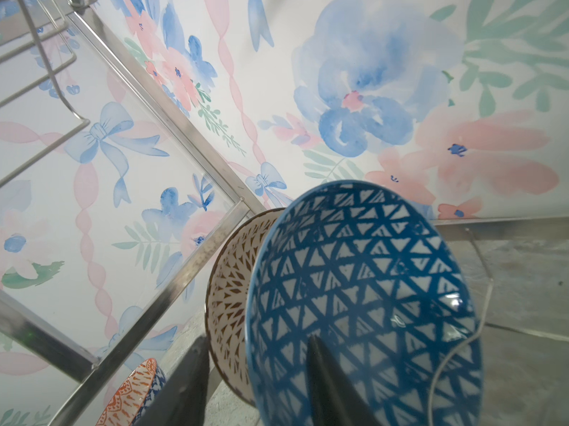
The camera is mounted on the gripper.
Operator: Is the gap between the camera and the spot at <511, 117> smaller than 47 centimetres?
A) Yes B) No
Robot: A
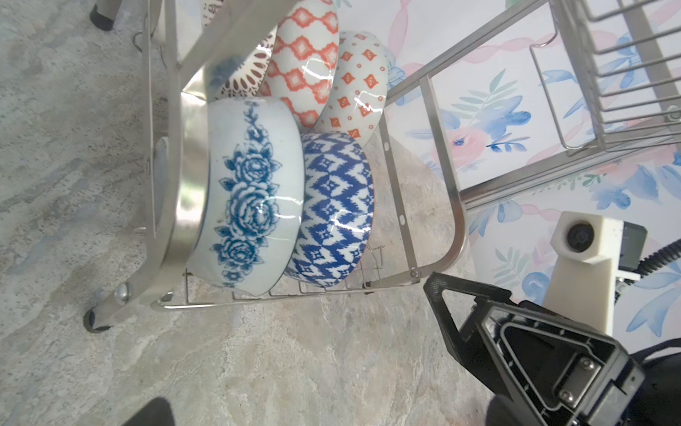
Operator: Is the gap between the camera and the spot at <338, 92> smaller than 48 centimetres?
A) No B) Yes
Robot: B
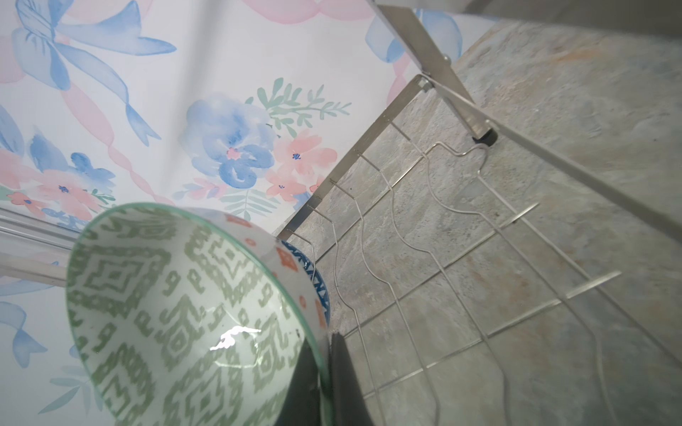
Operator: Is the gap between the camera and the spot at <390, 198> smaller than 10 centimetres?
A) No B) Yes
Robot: A
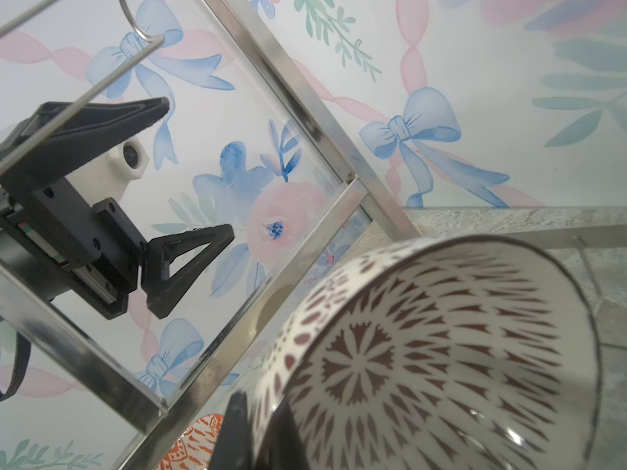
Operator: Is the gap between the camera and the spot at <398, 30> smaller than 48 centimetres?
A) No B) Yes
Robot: B
